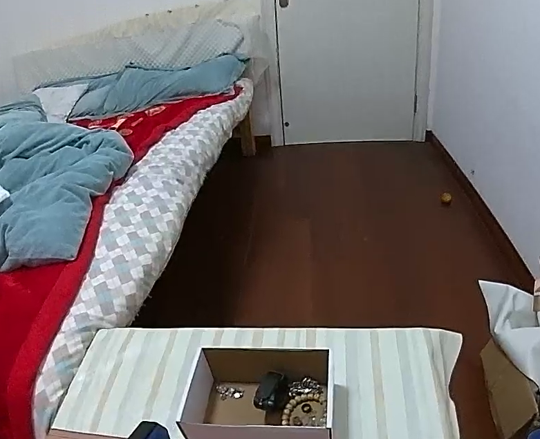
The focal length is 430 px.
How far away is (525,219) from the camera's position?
1261 mm

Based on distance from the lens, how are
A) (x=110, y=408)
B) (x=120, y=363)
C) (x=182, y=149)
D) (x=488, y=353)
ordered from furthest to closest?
1. (x=182, y=149)
2. (x=488, y=353)
3. (x=120, y=363)
4. (x=110, y=408)

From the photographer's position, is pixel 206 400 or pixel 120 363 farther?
pixel 120 363

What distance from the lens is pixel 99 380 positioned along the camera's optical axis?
60.1 cm

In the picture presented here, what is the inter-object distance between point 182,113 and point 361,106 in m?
1.203

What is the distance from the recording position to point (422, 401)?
0.496m

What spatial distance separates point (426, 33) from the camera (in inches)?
85.05

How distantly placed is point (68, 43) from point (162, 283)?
1.714m

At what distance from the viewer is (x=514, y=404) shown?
744 mm

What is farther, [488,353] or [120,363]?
[488,353]

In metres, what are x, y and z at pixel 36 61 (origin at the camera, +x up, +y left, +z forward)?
(1.048, 1.490, 2.278)

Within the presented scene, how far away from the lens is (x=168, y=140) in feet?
4.713

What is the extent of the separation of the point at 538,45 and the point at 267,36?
150.9cm

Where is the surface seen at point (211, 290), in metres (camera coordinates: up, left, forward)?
(-0.240, 0.205, 1.470)

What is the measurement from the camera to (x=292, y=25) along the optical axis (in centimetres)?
221.9

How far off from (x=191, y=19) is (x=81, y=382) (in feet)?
6.749

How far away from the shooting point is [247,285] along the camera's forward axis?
1473mm

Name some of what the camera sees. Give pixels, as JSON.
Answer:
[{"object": "bracelet", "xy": [306, 408]}]
